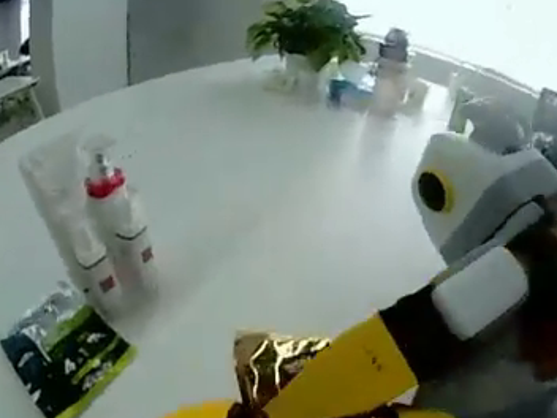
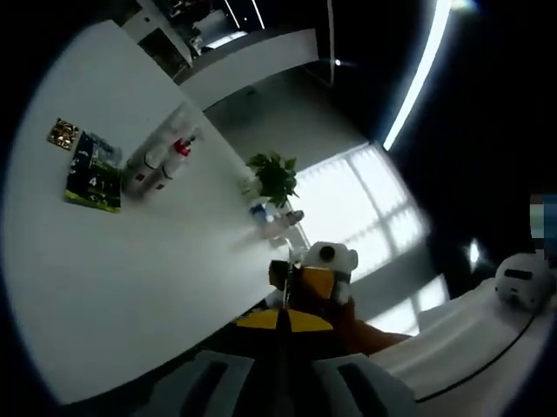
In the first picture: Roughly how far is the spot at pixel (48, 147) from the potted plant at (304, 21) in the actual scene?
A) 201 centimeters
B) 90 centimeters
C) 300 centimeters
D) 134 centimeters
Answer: B)
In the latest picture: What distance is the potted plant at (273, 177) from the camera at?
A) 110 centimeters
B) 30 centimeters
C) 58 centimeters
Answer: A)
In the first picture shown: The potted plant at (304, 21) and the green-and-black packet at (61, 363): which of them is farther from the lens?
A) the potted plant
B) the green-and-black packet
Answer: A)
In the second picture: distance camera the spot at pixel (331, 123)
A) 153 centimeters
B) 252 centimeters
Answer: B)
